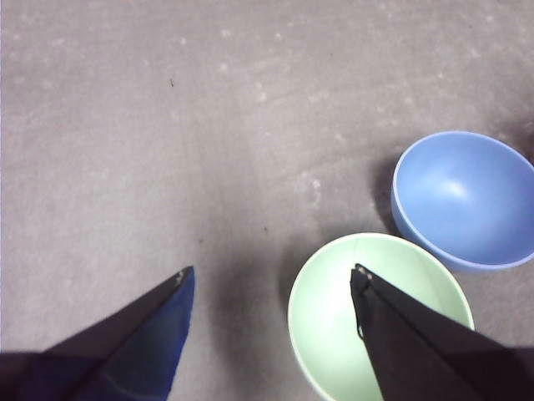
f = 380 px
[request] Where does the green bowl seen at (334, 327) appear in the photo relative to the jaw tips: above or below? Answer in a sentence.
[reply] The green bowl seen at (334, 327) appears below the jaw tips in the photo.
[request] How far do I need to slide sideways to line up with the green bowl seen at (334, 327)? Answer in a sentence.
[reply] Measured left/right from the fingertips, the green bowl seen at (334, 327) sits 5.9 centimetres to the right.
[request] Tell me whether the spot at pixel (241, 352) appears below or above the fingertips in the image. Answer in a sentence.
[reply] The spot at pixel (241, 352) appears below the fingertips in the image.
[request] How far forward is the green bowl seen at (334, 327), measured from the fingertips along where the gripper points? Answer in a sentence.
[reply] Looking down the gripper's axis, the fingertips are behind the green bowl seen at (334, 327) by 18.8 centimetres.
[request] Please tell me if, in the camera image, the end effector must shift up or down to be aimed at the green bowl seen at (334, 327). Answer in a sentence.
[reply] To point right at the green bowl seen at (334, 327), the image-frame shift for the gripper is down.
